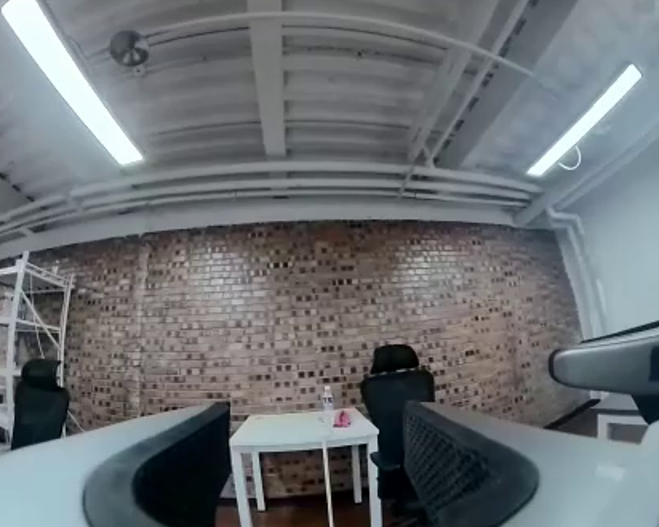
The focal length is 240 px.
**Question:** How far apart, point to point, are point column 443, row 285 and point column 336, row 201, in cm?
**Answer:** 125.4 cm

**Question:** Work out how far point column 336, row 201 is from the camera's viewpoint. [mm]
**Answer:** 2250 mm

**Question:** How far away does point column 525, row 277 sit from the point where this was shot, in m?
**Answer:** 2.256 m

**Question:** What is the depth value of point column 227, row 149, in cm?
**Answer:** 191.8 cm

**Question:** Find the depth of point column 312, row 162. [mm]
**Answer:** 1730 mm

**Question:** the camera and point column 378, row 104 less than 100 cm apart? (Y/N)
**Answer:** N

